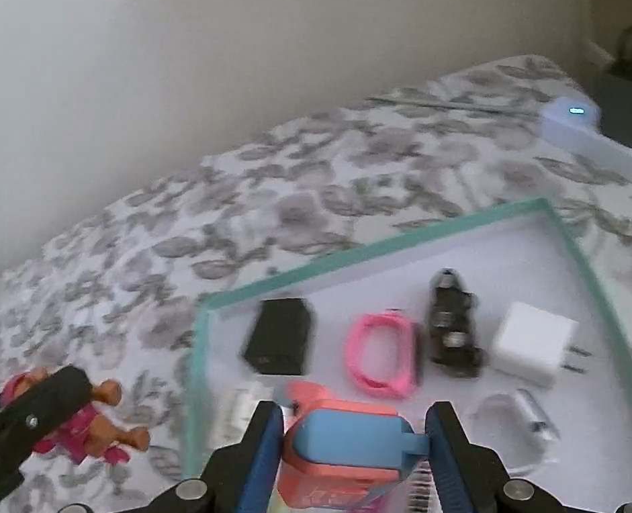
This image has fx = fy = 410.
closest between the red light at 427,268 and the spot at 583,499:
can't see any red light
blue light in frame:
yes
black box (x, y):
279,347
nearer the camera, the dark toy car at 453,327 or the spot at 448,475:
the spot at 448,475
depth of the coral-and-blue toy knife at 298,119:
not in this picture
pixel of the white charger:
534,344
